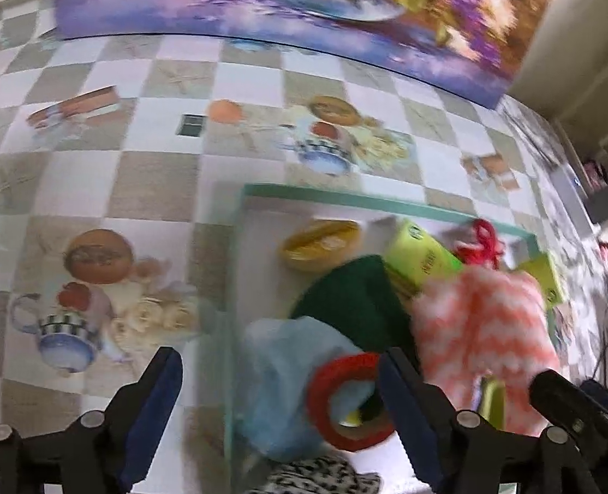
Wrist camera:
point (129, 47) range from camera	28 cm.
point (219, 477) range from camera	17 cm.
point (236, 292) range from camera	20 cm.
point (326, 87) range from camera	32 cm.
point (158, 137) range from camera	25 cm.
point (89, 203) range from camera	21 cm.
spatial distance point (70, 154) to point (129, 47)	16 cm.
